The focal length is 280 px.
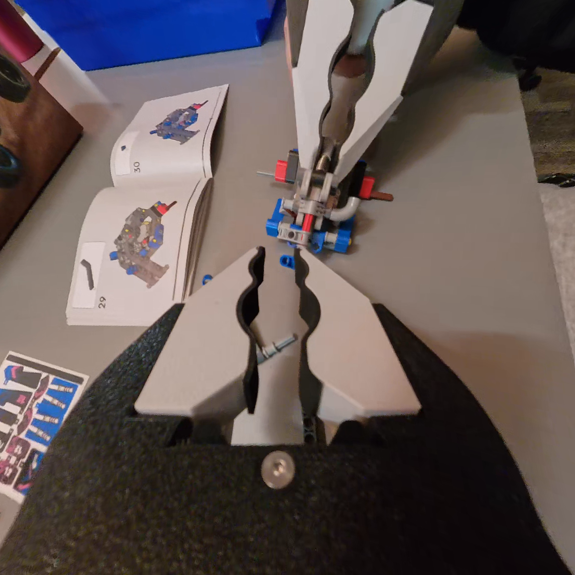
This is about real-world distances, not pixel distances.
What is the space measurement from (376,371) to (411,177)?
184 mm

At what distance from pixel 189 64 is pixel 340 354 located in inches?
15.82

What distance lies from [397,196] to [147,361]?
19.7 cm

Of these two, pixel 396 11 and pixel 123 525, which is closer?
pixel 123 525

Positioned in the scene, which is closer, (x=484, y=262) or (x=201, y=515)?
(x=201, y=515)

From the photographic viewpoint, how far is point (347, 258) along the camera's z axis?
19.3 cm

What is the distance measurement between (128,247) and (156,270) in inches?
1.35

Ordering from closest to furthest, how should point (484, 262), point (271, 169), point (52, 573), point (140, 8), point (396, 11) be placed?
point (52, 573) < point (396, 11) < point (484, 262) < point (271, 169) < point (140, 8)

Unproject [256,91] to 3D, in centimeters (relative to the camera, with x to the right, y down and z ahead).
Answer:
(-3.3, -20.4, 28.0)

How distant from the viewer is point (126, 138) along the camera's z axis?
0.876 ft

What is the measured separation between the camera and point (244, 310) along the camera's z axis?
9.8 centimetres

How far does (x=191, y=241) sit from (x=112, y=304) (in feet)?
0.257

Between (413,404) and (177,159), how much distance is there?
26.6cm

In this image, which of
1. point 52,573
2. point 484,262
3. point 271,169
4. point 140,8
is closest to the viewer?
point 52,573

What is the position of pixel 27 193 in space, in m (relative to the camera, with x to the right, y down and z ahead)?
(-0.266, -0.097, 0.273)

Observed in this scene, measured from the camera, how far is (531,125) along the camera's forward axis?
103.5 cm

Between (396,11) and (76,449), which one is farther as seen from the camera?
(396,11)

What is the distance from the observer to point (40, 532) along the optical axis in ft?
0.150

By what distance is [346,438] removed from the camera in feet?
0.194

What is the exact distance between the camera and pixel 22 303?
23.4cm

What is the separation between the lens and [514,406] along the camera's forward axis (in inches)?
5.74

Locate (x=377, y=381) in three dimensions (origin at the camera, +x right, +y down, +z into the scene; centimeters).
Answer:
(2.3, 2.4, 7.2)

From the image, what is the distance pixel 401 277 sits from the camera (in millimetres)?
181
